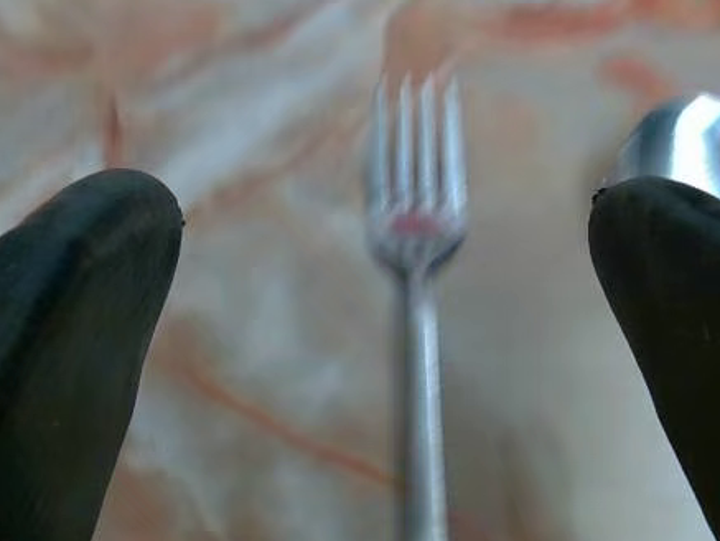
1. How far does the camera sit from the silver fork @ [422, 211]?
16.6 centimetres
2. distance camera the spot at pixel [331, 164]
17.7 centimetres
3. Which is farther out, the spot at pixel [79, 301] or the spot at pixel [251, 434]?
the spot at pixel [251, 434]
4. Would the spot at pixel [185, 472] be farther from the viewpoint than the spot at pixel [638, 162]? Return a boolean.
false
5. Could you tell me how far apart the spot at pixel [185, 472] and the spot at pixel [267, 208] really are?
6.8 centimetres
6. depth of the spot at pixel [267, 208]
16.9 centimetres
